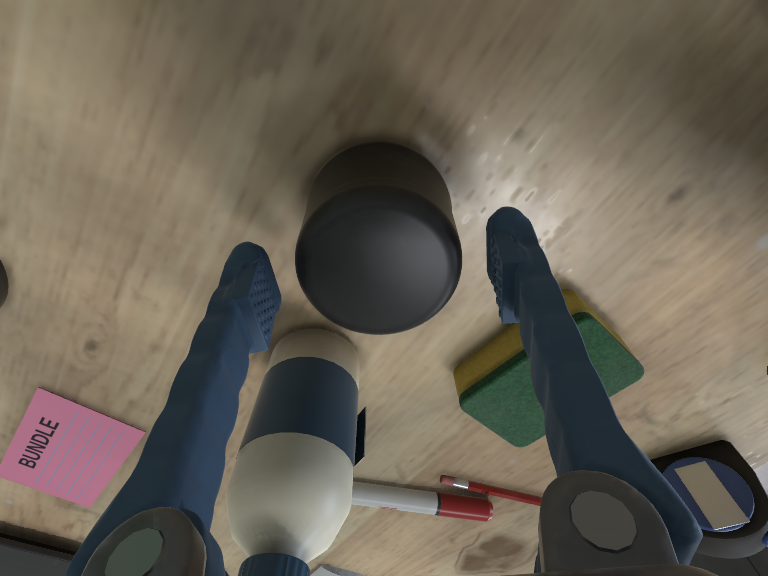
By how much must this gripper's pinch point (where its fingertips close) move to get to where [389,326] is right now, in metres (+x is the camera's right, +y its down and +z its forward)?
(0.005, 0.028, 0.002)

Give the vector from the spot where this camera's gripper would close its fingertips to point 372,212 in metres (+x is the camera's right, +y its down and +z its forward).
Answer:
(-0.002, -0.016, -0.026)

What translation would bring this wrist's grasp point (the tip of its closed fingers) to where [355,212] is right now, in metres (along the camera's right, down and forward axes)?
(-0.008, -0.016, -0.026)

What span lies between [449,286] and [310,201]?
0.232 ft

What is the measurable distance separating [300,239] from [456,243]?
0.199 feet

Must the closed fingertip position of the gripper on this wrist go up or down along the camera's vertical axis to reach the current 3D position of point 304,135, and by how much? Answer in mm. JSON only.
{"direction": "up", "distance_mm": 62}

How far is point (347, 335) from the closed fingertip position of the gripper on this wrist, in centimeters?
10.0

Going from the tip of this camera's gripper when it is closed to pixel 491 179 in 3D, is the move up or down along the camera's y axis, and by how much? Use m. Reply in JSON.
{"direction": "up", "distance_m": 0.044}

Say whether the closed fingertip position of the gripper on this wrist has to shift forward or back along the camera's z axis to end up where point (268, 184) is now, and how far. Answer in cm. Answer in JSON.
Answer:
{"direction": "forward", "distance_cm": 3.5}

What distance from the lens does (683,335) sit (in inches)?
10.46

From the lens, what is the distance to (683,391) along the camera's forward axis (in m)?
0.29

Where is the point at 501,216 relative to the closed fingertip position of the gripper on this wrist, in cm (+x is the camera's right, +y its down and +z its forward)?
(4.7, -1.6, -1.9)

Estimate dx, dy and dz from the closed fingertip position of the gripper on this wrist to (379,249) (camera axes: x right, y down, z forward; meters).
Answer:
(0.001, -0.003, -0.018)

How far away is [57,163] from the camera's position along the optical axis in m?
0.20

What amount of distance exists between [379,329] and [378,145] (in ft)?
0.28

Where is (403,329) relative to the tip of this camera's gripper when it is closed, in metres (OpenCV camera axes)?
(0.011, 0.030, 0.004)

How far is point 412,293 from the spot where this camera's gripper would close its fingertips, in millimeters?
21

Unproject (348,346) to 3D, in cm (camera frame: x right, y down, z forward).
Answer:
(-2.2, 3.7, 25.9)

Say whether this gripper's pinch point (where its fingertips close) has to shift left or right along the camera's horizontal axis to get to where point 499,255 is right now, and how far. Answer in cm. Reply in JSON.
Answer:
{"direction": "right", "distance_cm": 4.2}

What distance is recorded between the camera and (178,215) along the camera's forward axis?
22.0 cm
